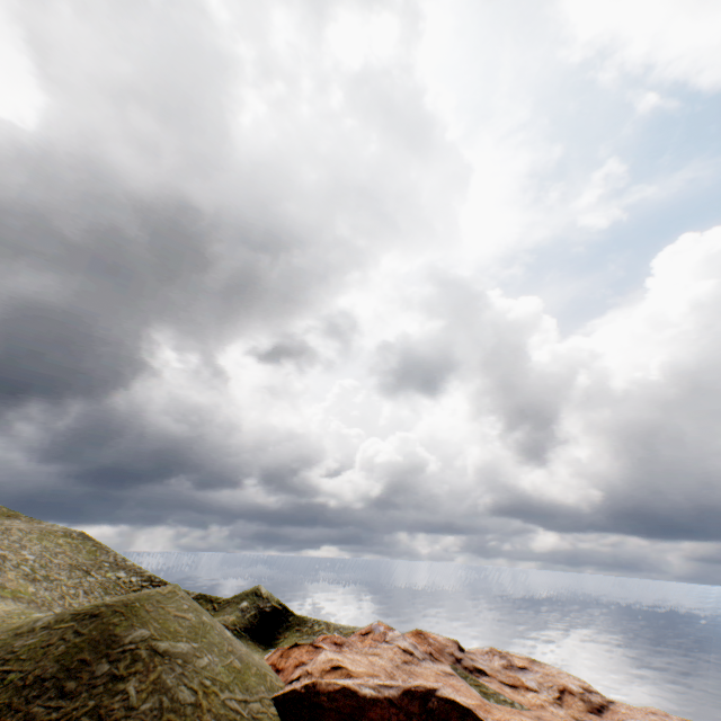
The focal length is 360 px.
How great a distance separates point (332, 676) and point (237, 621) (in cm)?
1906

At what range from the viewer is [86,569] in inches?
1678

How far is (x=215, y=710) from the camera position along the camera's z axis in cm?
1762

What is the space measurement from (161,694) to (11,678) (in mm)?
6837

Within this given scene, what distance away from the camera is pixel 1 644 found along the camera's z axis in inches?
751

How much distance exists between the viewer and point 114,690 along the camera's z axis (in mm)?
16562

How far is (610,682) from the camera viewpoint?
72.7 m

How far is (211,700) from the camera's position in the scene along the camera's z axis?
58.9ft

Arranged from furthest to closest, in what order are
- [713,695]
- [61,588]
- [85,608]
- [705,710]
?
[713,695]
[705,710]
[61,588]
[85,608]

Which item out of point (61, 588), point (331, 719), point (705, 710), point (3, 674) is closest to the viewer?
point (3, 674)

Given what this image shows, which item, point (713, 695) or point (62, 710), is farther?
point (713, 695)

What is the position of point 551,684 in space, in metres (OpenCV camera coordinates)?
(19.52, 33.10, 36.84)

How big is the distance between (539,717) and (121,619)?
3403 cm

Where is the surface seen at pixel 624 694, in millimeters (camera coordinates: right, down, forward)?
(49327, 62369, 67312)

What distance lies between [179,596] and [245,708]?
317 inches

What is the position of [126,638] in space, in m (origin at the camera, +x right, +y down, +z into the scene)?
(-12.29, 14.60, 18.95)

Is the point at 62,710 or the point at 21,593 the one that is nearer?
the point at 62,710

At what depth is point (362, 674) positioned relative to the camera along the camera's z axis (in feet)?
76.9

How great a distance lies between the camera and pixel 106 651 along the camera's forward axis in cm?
1812

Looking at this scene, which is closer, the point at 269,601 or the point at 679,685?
the point at 269,601

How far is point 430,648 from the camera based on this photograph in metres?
34.3

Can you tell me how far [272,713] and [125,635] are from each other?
29.5ft

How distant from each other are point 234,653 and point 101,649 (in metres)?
7.38
